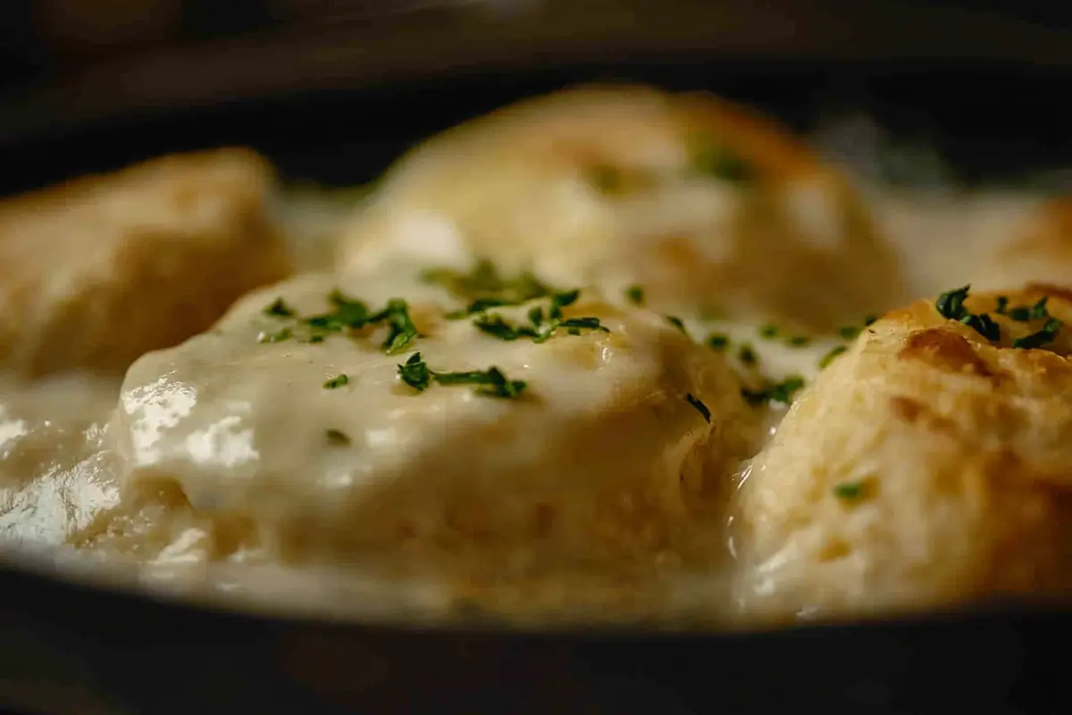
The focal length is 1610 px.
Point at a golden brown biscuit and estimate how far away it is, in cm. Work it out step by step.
Location: (641, 206)
Opposite edges: (388, 172), (881, 240)
Apparent size = √((881 - 388)² + (240 - 172)²) = 498 px
True size ≈ 6.2 cm
Depth = focal length · true size / apparent size = 1610 · 6.2 / 498 = 20.0 cm
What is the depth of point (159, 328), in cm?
17.8
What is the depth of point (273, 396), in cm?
14.7
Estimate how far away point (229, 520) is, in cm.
14.4
